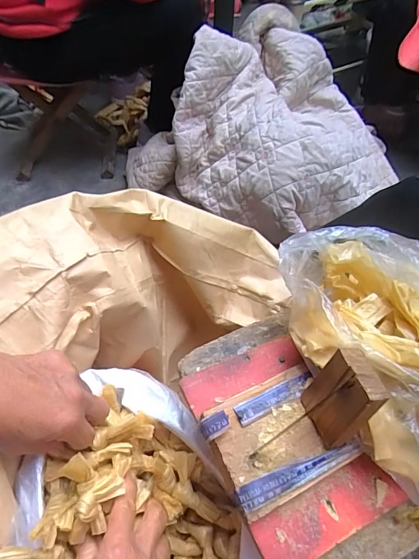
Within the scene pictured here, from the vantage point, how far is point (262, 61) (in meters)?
1.12

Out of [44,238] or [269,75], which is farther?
[269,75]

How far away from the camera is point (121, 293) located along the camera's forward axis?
0.42 m

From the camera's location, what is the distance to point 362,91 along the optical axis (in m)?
1.47

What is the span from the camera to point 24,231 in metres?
0.41

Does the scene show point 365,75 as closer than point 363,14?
Yes

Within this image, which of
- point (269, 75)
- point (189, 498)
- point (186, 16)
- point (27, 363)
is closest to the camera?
point (27, 363)

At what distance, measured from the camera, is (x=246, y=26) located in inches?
44.96

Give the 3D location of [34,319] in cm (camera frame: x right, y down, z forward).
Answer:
(-17.4, 4.1, 37.7)

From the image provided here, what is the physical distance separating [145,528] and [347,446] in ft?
0.63

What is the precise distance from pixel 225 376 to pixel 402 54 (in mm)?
1259

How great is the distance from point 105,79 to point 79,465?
4.732 feet

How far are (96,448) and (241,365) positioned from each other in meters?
0.16

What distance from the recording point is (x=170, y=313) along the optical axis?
1.972 feet

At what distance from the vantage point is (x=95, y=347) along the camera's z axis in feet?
1.43

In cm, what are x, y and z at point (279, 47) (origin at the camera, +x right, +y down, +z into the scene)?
(19.2, -62.7, 109.6)

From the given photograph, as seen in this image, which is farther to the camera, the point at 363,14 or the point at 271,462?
the point at 363,14

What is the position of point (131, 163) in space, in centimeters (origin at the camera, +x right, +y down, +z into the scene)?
(-23.2, -34.3, 117.3)

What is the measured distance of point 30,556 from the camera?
11.63 inches

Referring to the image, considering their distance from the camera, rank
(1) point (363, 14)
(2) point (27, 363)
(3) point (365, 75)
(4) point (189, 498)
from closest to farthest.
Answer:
1. (2) point (27, 363)
2. (4) point (189, 498)
3. (3) point (365, 75)
4. (1) point (363, 14)

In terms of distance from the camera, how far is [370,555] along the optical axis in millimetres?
269

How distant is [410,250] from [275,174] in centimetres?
62.4

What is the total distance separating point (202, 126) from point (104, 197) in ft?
2.27
